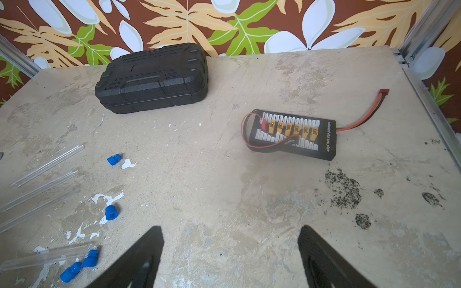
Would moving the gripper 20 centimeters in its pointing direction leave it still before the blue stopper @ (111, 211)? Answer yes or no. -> No.
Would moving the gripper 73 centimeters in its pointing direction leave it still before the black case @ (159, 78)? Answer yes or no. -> No.
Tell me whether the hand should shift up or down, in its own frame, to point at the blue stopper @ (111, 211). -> down
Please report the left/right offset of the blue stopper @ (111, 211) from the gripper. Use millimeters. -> left: 198
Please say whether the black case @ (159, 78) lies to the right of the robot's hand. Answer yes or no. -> No.
